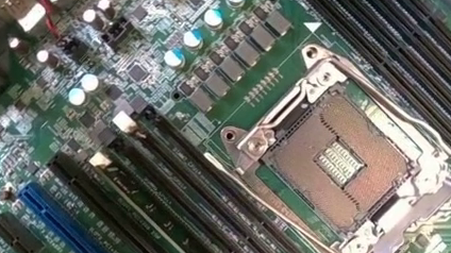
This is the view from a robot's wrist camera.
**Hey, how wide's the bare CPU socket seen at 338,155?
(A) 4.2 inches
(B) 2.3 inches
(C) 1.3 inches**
(B) 2.3 inches

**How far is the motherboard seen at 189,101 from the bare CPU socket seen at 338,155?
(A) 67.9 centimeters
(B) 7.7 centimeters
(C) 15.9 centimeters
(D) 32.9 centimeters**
(B) 7.7 centimeters

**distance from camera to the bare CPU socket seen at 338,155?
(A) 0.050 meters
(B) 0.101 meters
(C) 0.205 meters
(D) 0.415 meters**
(C) 0.205 meters

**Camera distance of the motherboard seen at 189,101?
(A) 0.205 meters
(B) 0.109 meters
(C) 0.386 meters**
(A) 0.205 meters

